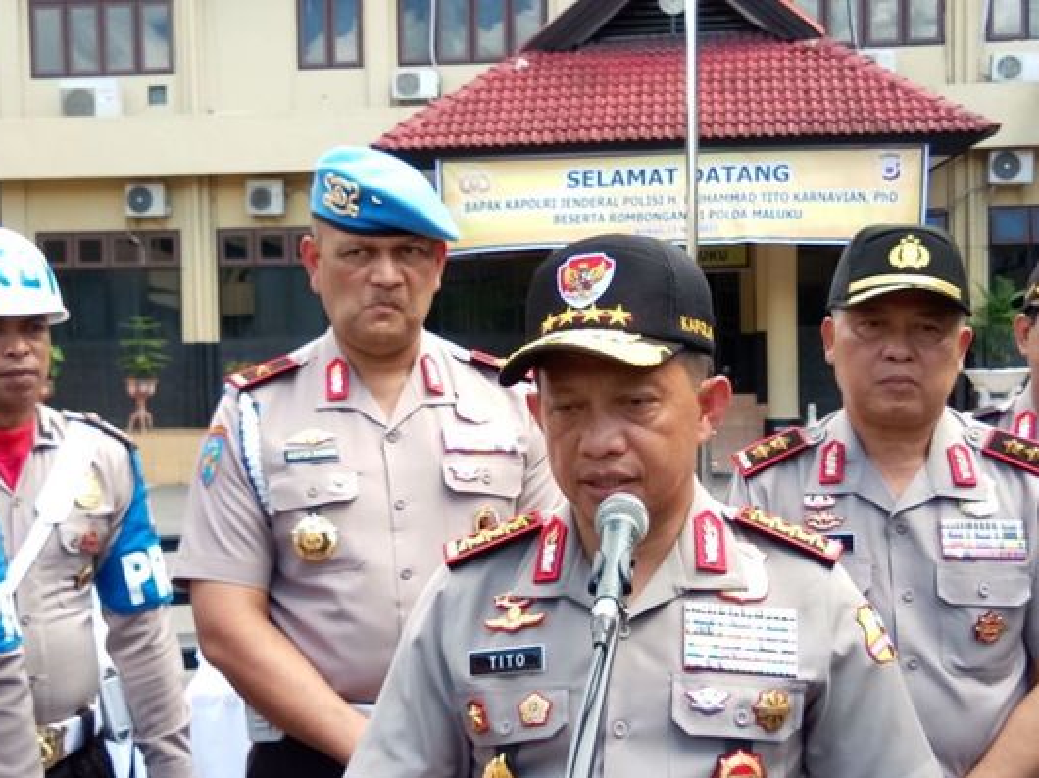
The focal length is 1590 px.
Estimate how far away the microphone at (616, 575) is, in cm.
176.5
